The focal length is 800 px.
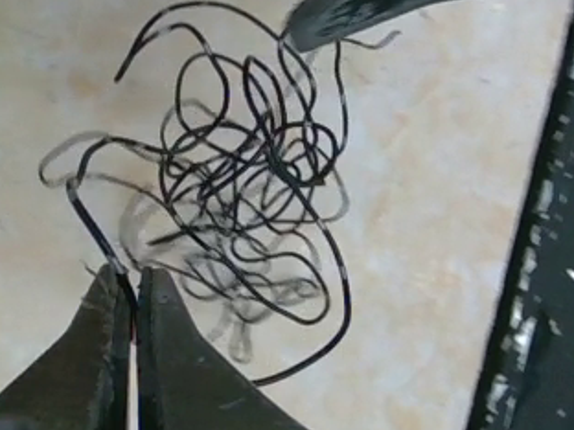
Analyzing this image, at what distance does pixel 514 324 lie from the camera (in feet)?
1.293

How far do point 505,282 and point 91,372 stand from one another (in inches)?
12.78

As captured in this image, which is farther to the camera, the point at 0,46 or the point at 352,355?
the point at 352,355

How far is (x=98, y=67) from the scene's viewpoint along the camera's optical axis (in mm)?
343

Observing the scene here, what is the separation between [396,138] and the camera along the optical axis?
37.5 centimetres

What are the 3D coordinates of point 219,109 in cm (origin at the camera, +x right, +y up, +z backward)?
(-3.1, 4.8, -35.6)

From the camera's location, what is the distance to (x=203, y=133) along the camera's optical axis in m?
0.356

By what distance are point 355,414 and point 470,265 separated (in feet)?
0.284

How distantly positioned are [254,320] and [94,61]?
0.452 feet

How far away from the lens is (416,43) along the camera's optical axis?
374 mm

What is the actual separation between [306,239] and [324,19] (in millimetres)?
225

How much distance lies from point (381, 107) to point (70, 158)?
0.142 m

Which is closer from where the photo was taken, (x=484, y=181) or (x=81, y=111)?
(x=81, y=111)

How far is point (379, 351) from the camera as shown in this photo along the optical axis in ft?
1.255

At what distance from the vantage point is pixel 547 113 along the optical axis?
1.281 feet

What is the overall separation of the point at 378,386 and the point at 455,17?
172 mm

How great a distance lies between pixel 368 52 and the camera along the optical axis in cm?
36.9

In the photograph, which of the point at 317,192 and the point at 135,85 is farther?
the point at 317,192

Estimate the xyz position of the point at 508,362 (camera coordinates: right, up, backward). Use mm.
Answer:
(99, -68, -395)

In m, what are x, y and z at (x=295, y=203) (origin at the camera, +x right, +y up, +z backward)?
(0.002, 0.006, -0.368)

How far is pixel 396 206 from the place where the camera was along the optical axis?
1.241 ft
